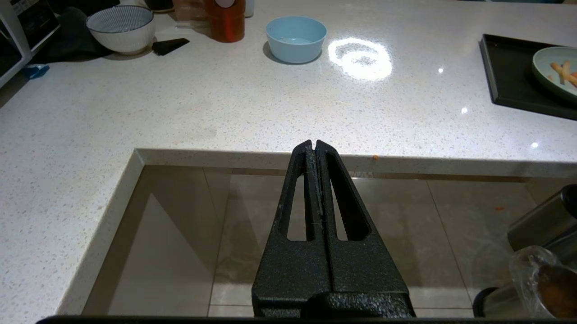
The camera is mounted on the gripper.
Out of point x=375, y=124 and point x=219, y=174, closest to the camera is point x=375, y=124.
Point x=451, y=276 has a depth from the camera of 1201 mm.
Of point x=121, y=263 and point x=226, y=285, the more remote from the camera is point x=226, y=285.
